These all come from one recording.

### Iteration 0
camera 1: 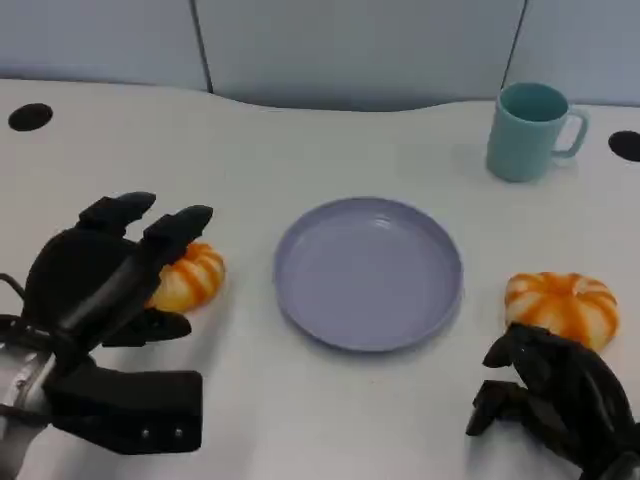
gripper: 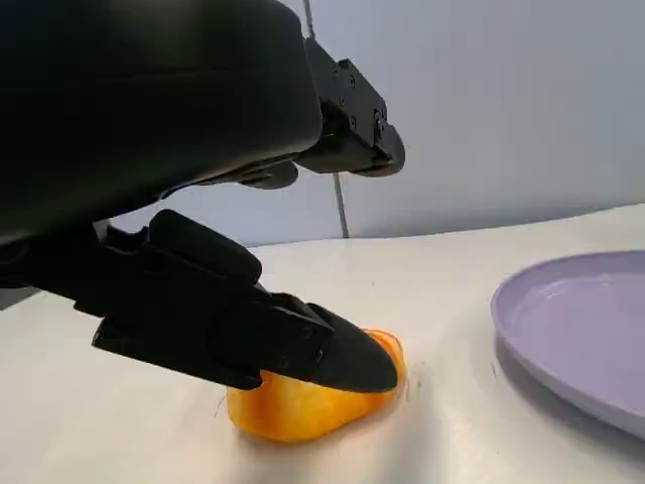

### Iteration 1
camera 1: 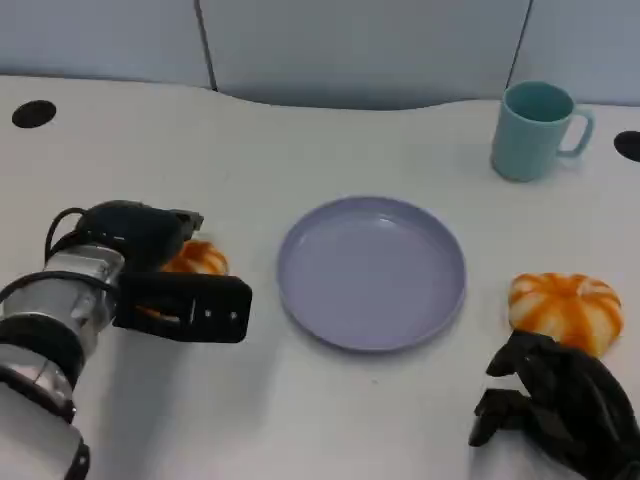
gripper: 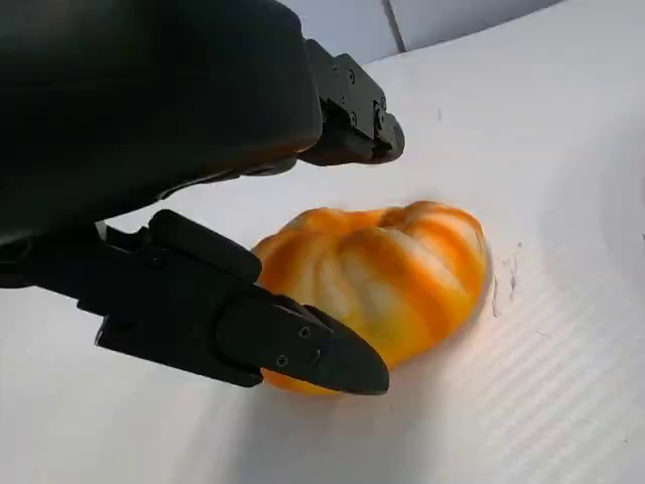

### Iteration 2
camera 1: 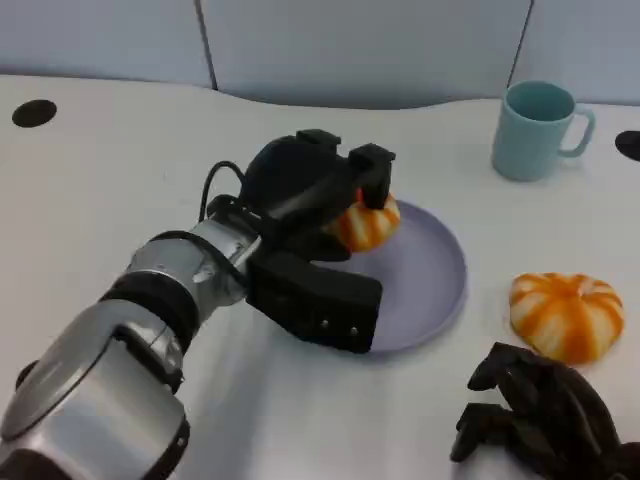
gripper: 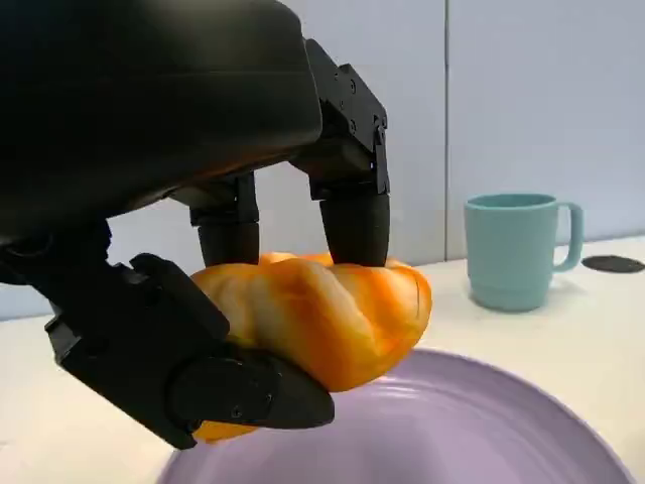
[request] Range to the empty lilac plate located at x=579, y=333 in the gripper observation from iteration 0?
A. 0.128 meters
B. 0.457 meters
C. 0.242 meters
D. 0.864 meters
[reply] C
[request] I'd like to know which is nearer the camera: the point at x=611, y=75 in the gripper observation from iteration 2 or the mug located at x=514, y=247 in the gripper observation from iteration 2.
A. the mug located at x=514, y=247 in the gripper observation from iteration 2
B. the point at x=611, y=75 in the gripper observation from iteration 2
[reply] A
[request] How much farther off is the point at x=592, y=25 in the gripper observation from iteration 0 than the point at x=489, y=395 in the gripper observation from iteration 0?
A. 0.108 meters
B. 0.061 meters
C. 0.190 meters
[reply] C
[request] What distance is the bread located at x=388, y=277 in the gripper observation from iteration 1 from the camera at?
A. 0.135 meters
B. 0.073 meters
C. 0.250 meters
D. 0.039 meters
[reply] A
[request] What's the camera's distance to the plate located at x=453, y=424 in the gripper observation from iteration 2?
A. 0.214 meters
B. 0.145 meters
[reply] A
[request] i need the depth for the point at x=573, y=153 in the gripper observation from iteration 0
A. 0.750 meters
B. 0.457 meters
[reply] B
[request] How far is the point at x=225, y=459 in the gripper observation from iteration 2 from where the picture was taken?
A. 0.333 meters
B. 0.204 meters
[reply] B
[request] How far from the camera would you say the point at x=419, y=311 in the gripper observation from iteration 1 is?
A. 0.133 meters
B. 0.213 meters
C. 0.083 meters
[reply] A
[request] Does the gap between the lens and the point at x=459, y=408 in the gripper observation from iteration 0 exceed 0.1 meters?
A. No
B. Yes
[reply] B
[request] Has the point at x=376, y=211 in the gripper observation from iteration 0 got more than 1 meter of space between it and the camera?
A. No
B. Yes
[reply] A
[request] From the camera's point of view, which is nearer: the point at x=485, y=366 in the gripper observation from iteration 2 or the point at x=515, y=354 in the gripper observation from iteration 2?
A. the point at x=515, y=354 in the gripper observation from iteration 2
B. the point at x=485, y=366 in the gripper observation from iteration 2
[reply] B
